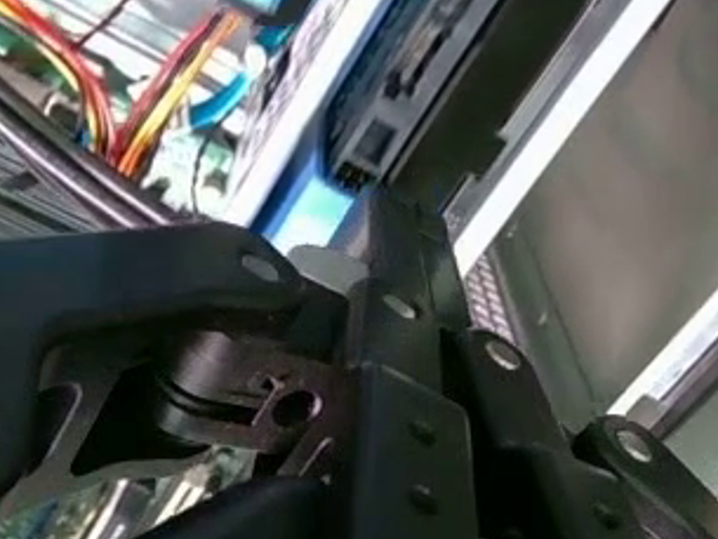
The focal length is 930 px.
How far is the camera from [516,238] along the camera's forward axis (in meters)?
0.314

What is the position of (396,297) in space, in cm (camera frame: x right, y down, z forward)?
(0.5, 0.4, 12.4)

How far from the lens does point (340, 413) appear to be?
0.317 feet

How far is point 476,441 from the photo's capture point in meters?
0.110

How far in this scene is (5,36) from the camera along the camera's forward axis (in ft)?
0.933

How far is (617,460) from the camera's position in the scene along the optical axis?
0.381 feet

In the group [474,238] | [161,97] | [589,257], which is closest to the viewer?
[474,238]

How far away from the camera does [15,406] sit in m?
0.076

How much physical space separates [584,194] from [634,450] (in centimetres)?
17.2

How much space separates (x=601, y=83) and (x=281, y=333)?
77 mm

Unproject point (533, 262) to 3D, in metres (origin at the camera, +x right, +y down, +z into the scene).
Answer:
(0.054, -0.002, 0.295)

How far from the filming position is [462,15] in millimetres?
154

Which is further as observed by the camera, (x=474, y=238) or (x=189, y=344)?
(x=474, y=238)

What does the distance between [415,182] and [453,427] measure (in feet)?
0.251

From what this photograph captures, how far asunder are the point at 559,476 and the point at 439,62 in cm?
8.2

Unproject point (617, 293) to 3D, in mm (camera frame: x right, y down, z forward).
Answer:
(67, 6, 243)

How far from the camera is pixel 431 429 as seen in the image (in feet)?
0.308

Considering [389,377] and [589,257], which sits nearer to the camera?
[389,377]

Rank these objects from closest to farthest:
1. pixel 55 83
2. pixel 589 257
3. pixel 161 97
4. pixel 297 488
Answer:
pixel 297 488
pixel 161 97
pixel 589 257
pixel 55 83

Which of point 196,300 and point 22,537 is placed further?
point 22,537

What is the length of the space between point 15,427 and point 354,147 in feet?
0.325

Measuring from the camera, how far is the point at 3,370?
0.078 m

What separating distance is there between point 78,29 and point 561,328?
0.587 ft
